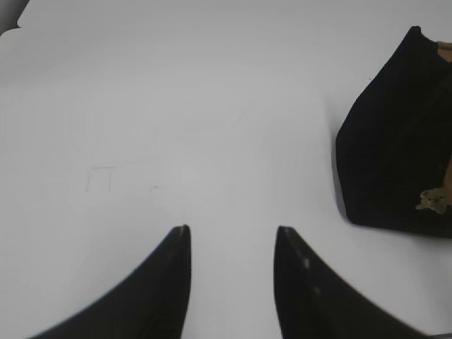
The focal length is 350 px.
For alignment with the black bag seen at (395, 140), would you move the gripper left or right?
right
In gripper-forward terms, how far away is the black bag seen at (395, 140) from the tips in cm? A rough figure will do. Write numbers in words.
twenty-four centimetres
